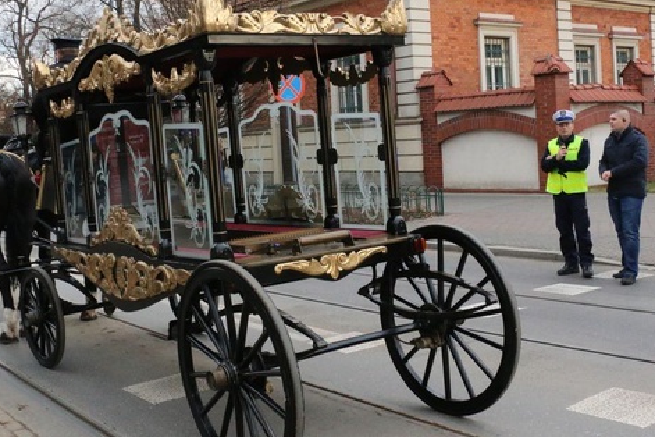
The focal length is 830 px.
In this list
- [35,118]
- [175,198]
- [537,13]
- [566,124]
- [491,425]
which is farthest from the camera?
[537,13]

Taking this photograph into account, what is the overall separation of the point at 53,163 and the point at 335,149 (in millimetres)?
2770

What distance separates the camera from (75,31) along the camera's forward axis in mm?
29194

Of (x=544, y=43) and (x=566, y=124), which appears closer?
(x=566, y=124)

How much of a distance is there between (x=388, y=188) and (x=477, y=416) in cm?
152

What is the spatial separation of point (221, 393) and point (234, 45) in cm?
186

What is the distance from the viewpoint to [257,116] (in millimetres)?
6344

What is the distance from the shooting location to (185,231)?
6.12 meters

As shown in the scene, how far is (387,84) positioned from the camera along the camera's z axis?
526cm

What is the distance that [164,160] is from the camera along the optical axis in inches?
211

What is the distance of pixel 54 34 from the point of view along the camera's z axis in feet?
98.1

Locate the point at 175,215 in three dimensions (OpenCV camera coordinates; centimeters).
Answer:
(-110, -3, 606)

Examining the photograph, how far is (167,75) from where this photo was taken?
507 cm

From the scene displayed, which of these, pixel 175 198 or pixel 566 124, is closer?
pixel 175 198

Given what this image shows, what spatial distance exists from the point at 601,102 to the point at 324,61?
14.1 m

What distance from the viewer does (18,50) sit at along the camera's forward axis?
3003 centimetres

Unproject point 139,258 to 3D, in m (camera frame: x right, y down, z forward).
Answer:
(-1.22, 0.26, 5.43)

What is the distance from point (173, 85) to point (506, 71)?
66.3 ft

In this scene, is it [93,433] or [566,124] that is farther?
[566,124]

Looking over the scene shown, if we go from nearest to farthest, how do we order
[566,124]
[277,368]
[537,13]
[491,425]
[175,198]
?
[277,368]
[491,425]
[175,198]
[566,124]
[537,13]

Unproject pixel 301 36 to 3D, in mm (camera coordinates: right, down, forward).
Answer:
(-156, -1067, 4862)

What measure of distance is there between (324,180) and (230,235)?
34.6 inches

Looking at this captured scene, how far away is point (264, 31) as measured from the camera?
4.66 meters
